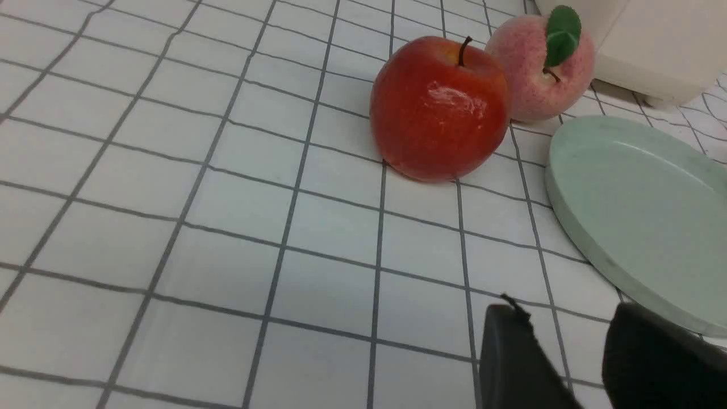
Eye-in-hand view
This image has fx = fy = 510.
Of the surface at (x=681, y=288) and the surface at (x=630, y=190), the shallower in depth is the surface at (x=681, y=288).
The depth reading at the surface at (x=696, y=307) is 11.7 in.
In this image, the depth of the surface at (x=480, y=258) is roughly 11.2 in.
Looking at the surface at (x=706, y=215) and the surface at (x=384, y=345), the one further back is the surface at (x=706, y=215).
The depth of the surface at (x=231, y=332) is 8.1 in.
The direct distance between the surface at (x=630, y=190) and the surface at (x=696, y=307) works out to 3.7 in.
